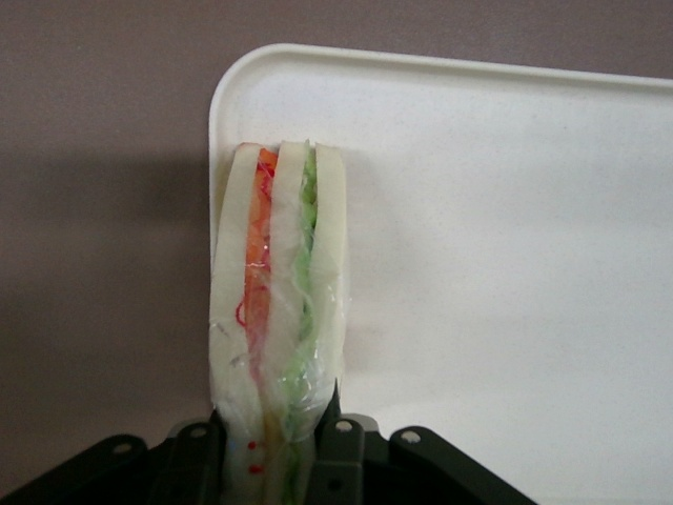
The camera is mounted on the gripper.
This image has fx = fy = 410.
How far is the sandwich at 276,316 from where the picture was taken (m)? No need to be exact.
0.13 m
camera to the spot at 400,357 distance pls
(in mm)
228 mm
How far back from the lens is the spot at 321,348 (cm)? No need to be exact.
12 cm
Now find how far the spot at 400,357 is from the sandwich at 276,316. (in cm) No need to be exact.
12 cm
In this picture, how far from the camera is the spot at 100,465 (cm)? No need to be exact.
10 cm
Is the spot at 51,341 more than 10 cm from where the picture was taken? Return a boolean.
True
